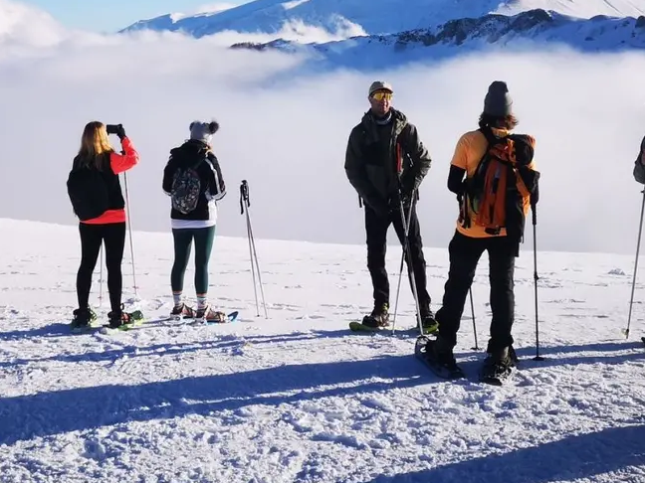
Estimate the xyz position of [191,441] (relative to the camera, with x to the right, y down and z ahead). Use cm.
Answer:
(-76, 116, 455)

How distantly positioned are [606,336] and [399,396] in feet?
9.79

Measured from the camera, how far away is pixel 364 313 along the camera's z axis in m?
9.02

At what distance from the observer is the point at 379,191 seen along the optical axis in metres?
7.00

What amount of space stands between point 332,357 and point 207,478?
2.41 m

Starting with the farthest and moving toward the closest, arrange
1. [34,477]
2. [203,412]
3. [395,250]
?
1. [395,250]
2. [203,412]
3. [34,477]

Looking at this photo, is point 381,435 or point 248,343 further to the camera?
point 248,343

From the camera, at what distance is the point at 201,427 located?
476 centimetres

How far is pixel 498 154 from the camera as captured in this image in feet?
17.9

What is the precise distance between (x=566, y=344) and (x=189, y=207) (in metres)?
3.62

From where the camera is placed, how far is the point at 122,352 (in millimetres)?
6452

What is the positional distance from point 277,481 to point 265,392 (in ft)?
4.72

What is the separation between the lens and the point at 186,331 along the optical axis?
7.28 metres

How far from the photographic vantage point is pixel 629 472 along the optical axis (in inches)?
167

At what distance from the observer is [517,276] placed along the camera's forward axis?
1274cm

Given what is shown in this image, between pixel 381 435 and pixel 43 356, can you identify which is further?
pixel 43 356

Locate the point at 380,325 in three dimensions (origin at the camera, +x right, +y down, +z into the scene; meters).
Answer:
(0.53, 0.78, 7.39)

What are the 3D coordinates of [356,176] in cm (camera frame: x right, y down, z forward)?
(30, -57, 706)

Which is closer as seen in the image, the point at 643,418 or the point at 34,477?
the point at 34,477

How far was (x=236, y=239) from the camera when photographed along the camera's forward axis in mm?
17940

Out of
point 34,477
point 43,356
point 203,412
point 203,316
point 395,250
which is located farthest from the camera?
point 395,250

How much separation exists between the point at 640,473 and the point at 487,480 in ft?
2.72

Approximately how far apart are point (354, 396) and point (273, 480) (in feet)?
4.64
